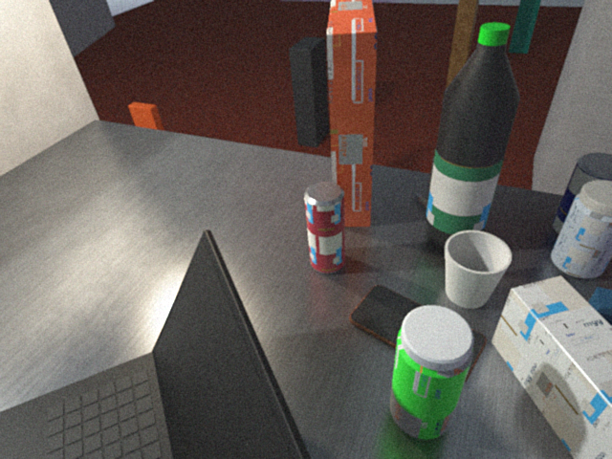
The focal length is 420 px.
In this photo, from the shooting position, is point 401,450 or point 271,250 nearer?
point 401,450

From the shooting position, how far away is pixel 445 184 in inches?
22.37

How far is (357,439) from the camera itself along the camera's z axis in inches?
17.30

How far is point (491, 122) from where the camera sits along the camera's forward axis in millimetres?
491

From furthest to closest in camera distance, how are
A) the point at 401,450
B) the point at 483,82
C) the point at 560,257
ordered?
the point at 560,257 → the point at 483,82 → the point at 401,450

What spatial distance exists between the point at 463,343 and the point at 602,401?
0.131 meters

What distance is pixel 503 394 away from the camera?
464mm

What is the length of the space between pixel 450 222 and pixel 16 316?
0.641 m

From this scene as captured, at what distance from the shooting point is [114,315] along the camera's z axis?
0.592 metres

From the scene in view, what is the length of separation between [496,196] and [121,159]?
779mm

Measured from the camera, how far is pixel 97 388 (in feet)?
1.618

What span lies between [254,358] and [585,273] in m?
0.484

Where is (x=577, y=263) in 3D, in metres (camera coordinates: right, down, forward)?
(0.366, 0.046, 0.563)

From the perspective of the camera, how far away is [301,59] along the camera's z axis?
6.604 feet

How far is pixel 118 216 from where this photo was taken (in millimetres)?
770

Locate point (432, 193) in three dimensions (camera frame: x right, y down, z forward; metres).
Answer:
(0.183, -0.052, 0.603)

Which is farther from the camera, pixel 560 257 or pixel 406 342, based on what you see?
pixel 560 257

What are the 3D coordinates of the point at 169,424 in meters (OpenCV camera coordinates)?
(-0.146, 0.208, 0.446)

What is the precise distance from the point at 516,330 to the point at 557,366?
0.191 feet

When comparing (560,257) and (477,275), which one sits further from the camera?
(560,257)

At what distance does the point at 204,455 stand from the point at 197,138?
75.6 cm

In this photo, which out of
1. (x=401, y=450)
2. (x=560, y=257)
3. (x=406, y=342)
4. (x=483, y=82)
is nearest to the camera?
(x=406, y=342)

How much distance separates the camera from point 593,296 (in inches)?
20.48
